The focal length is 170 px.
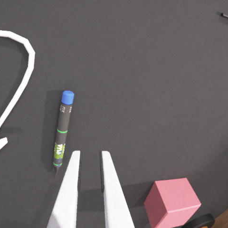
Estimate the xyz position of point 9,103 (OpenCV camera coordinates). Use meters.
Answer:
(-0.082, -0.009, 0.113)

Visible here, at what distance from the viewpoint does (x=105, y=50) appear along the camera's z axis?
0.109 meters

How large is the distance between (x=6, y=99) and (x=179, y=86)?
0.458ft

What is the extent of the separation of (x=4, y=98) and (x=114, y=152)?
0.349 feet

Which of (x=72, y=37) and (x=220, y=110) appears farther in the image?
(x=220, y=110)

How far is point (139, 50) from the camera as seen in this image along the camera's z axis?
0.113 m

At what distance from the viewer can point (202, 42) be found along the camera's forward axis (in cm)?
11.6

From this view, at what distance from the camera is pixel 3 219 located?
7.37 inches

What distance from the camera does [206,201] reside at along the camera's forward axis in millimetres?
239

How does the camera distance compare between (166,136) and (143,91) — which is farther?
(166,136)

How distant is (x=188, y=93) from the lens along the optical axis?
13.5cm

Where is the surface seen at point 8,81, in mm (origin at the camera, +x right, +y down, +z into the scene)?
(-78, -24, 106)

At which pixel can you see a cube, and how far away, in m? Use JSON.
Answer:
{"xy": [171, 203], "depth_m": 0.149}

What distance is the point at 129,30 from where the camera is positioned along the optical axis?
0.105 m

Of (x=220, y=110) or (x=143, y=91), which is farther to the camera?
(x=220, y=110)

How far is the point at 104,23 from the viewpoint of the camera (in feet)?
0.331

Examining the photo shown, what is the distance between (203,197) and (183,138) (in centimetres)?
15.3

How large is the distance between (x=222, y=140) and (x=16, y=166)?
0.231m

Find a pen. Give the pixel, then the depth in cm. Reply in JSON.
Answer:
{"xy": [62, 128], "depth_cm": 12.2}
